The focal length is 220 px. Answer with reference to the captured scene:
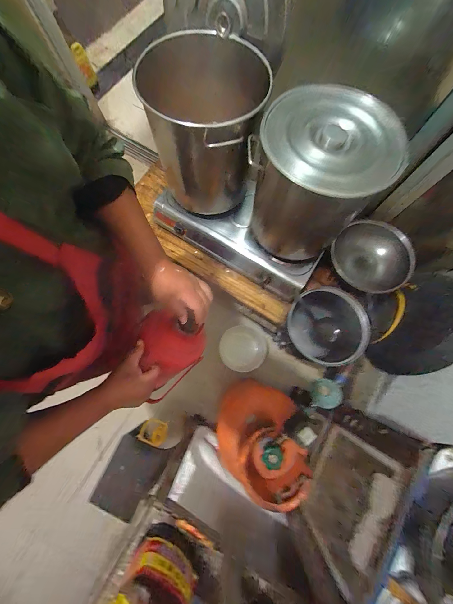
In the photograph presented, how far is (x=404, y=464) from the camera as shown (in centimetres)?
46.1

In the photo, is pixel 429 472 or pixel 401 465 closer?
pixel 429 472

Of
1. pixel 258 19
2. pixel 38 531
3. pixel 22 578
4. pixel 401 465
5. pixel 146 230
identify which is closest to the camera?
pixel 146 230

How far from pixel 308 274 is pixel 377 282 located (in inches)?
13.05

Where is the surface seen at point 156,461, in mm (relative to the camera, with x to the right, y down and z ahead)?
(-302, 687, 947)

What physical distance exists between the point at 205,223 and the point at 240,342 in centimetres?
65.0

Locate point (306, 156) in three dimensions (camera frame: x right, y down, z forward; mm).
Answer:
(193, -354, 534)

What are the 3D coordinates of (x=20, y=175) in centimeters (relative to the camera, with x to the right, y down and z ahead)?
(-17.7, -10.8, 18.9)

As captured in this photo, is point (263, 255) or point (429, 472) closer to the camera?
point (429, 472)

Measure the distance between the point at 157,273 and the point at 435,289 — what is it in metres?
1.153

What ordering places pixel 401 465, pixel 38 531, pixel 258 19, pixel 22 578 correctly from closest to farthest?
1. pixel 401 465
2. pixel 258 19
3. pixel 22 578
4. pixel 38 531

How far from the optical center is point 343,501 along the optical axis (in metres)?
0.553

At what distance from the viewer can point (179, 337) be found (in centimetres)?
50.9

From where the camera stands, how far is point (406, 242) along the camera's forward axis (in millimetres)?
869

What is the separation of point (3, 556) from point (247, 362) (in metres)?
1.489

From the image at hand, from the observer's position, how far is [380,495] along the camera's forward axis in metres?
0.470

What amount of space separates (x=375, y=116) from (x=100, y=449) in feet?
5.559

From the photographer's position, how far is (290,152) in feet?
1.771

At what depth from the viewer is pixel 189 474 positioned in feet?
3.019

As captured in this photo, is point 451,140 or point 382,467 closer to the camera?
point 382,467

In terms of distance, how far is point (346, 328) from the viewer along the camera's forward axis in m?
0.860

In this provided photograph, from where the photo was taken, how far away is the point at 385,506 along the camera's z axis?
453mm

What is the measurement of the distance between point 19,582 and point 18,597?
4.7cm
